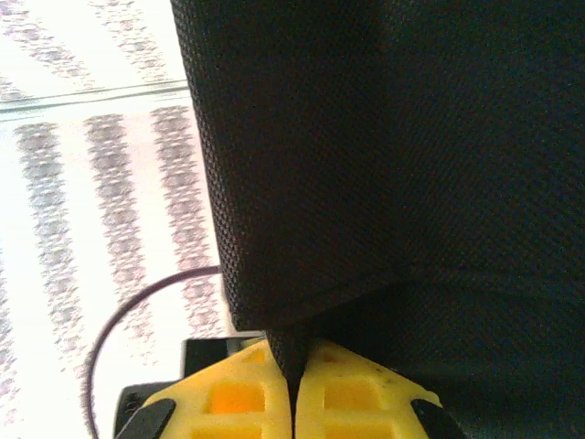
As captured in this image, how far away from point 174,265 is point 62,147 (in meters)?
0.33

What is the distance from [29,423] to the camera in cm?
71.1

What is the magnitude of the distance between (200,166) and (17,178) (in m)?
0.36

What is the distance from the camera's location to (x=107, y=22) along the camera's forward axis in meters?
0.52

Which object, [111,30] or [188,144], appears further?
[188,144]

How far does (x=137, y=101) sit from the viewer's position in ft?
2.46

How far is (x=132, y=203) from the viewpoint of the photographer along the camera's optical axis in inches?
29.57

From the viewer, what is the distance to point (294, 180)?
2.83 inches

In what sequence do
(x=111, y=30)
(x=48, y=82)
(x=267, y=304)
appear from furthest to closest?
(x=48, y=82) > (x=111, y=30) > (x=267, y=304)

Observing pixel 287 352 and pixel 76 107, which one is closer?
pixel 287 352

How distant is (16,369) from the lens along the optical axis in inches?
27.96

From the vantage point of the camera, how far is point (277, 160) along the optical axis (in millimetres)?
70

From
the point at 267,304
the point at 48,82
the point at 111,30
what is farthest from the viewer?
the point at 48,82

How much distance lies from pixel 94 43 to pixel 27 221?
15.42 inches

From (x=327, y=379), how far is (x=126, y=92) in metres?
0.81

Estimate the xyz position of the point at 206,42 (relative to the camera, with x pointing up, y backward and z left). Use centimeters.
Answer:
(3.4, -6.6, 1.6)

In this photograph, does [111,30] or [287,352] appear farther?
[111,30]

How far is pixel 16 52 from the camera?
55.4 cm

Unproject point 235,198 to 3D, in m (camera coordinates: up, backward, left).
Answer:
(0.005, -0.070, 0.011)

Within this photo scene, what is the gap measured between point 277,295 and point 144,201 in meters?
0.75

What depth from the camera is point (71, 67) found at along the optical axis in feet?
2.03

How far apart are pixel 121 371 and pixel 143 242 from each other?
0.27m

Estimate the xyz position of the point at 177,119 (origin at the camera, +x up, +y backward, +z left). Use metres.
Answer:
(0.223, -0.767, 0.246)
